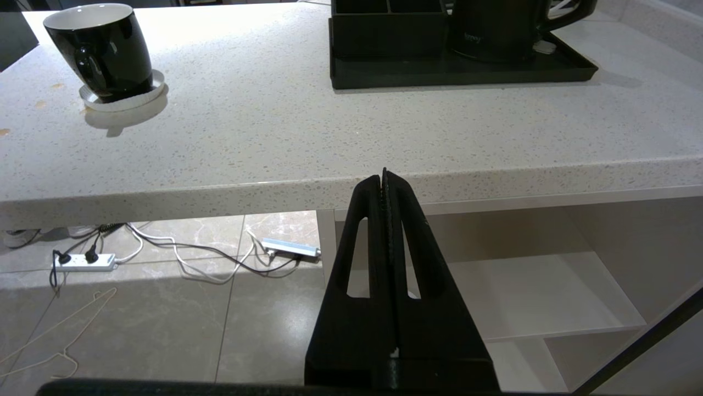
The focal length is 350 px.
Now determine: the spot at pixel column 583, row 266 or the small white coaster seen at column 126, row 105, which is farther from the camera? spot at pixel column 583, row 266
